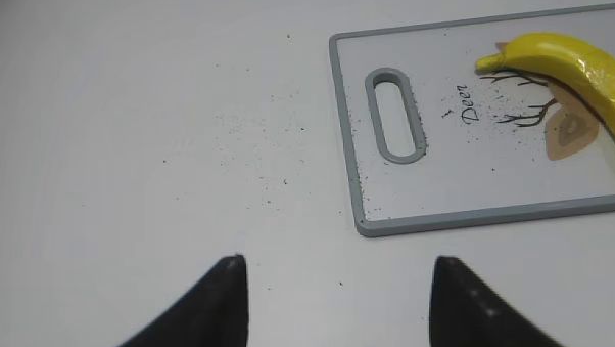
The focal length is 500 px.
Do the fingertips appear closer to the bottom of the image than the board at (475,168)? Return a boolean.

True.

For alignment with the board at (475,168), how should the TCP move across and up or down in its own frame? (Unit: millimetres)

Move the gripper 110 millimetres right and 69 millimetres down.

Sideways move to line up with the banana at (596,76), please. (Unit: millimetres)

For the banana at (596,76): 208 millimetres right.

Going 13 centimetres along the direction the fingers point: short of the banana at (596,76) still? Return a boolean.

true

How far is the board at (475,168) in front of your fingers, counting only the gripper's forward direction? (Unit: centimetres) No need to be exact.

I'd say 26 centimetres.

